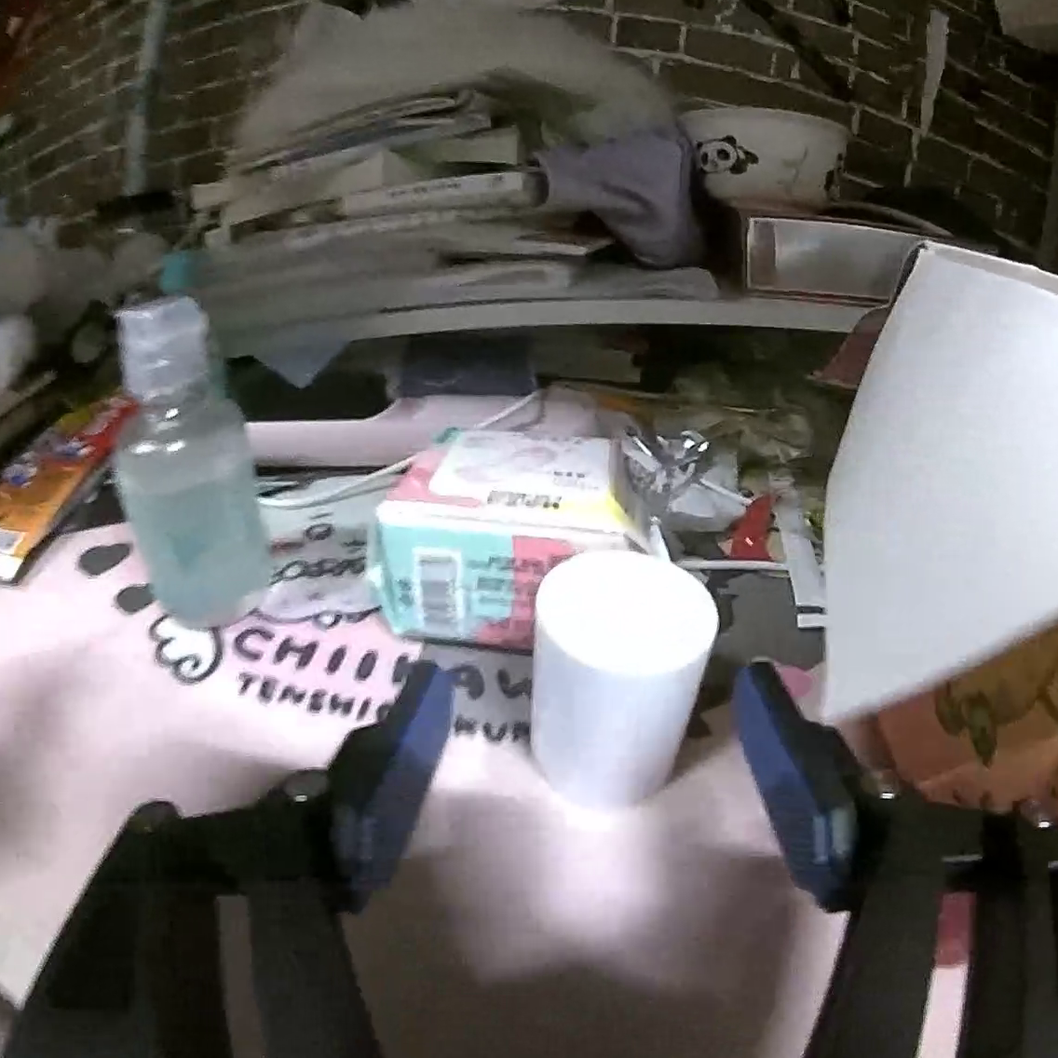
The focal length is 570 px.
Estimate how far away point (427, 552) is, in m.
0.154
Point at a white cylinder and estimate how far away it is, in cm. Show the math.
Position in the image: (623, 625)
Endpoints: (533, 676), (699, 682)
Apparent size = sqrt((699 - 533)^2 + (682 - 676)^2) = 166 px
Physical size: about 3.5 cm
Distance = focal length * physical size / apparent size = 570 * 3.5 / 166 = 12.0 cm
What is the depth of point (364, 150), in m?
0.282
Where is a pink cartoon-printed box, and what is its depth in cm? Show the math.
Position in the image: (467, 536)
Endpoints: (373, 529), (640, 549)
Apparent size = sqrt((640 - 373)^2 + (549 - 529)^2) = 268 px
Physical size: about 7.4 cm
Distance = focal length * physical size / apparent size = 570 * 7.4 / 268 = 15.7 cm
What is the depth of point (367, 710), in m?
0.148
